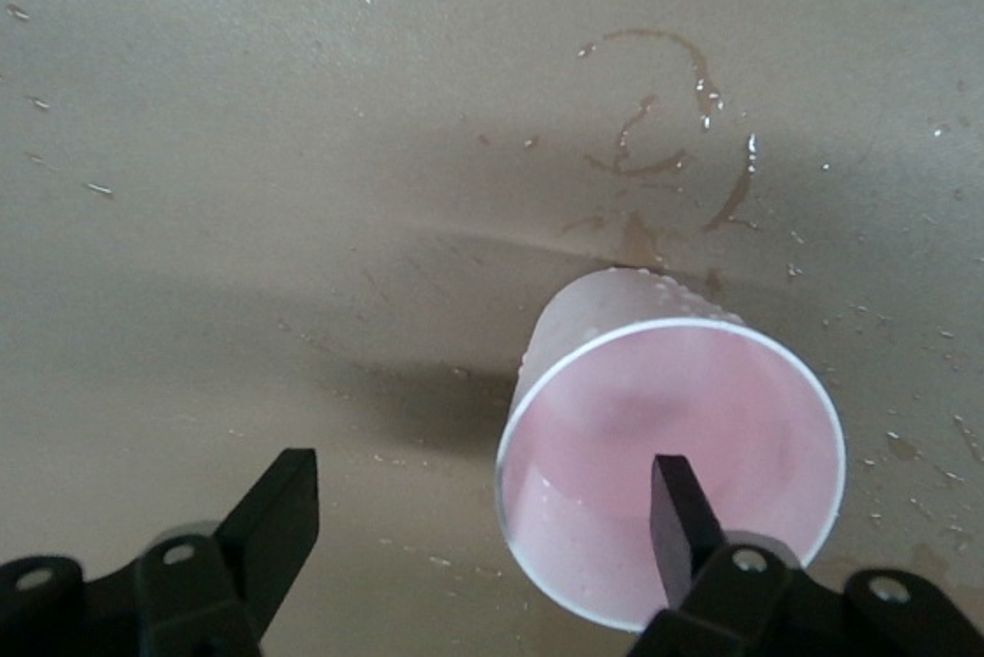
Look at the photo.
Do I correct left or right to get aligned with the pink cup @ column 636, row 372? Right.
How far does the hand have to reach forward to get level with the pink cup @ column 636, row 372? 0.058 m.
